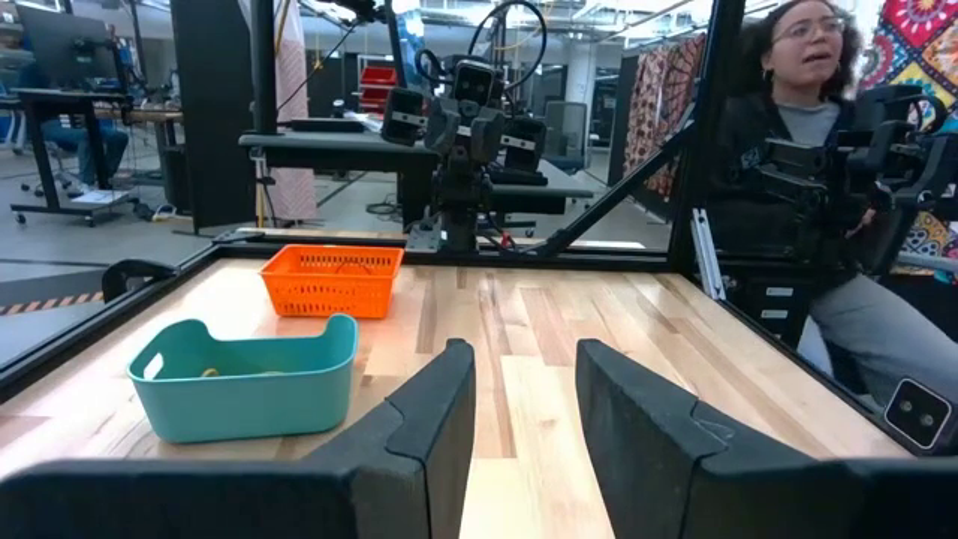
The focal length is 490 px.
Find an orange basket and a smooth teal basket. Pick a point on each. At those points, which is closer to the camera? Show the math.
Orange basket: pixel (327, 279), depth ≈ 53.7 cm
Smooth teal basket: pixel (274, 394), depth ≈ 33.3 cm
Compare the depths: 33.3 < 53.7
Closer: smooth teal basket
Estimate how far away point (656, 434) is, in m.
0.068
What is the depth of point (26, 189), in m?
4.044
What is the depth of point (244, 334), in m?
0.512
